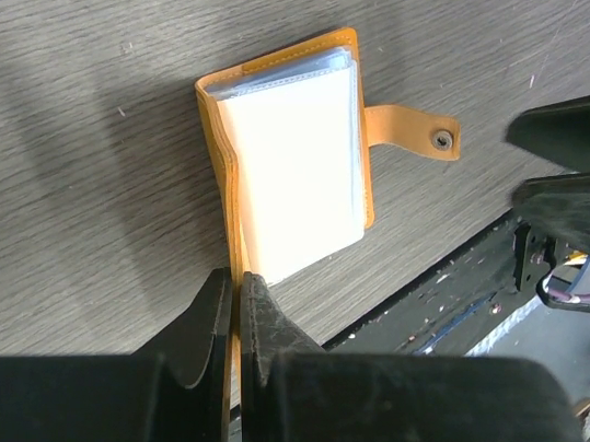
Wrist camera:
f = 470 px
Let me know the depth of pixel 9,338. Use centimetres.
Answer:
16.6 cm
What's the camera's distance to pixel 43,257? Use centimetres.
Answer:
16.4 cm
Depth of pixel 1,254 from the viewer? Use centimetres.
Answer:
15.5 cm
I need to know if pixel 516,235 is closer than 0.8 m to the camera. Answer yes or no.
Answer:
yes
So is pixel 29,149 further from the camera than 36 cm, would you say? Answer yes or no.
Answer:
no
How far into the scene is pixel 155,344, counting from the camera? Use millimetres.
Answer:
84 mm
